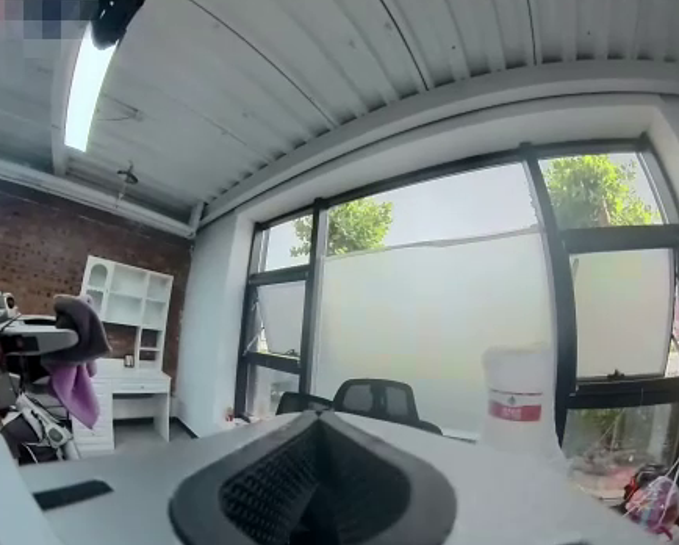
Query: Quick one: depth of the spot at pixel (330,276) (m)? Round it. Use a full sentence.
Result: Relative to the camera, the spot at pixel (330,276) sits at a depth of 2.02 m.
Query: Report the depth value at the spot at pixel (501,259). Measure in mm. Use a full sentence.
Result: From the lens, the spot at pixel (501,259) is about 1320 mm away.
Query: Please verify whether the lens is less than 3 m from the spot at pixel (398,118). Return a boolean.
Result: true
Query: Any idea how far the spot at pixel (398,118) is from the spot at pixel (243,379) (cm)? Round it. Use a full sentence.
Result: The vector from the spot at pixel (398,118) to the spot at pixel (243,379) has a length of 276 cm.
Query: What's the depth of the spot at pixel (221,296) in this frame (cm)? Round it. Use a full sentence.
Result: The spot at pixel (221,296) has a depth from the camera of 232 cm.
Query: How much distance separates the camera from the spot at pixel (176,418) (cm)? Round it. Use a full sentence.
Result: The spot at pixel (176,418) has a depth from the camera of 237 cm.
